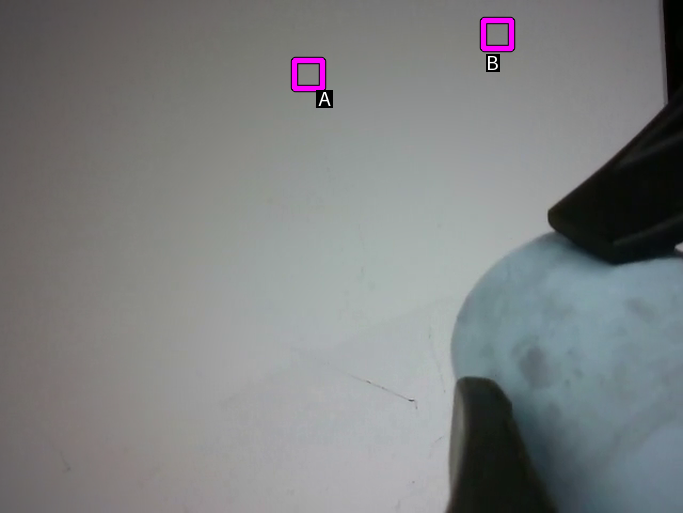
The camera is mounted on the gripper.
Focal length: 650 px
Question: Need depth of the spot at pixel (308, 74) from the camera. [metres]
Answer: 0.332 m

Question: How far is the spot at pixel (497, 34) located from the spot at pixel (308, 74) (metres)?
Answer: 0.103 m

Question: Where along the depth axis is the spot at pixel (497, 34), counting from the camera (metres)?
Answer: 0.345 m

